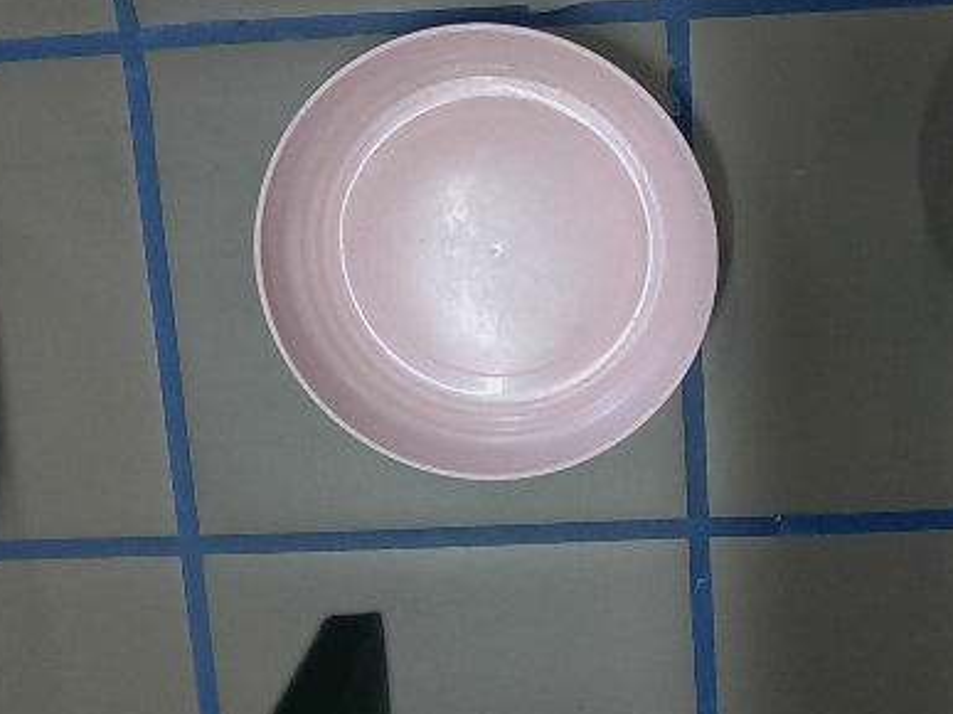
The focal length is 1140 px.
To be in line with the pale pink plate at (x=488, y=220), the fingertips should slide 3.3 inches left.
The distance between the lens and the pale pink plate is 20.3 inches.
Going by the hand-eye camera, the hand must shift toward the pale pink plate up.
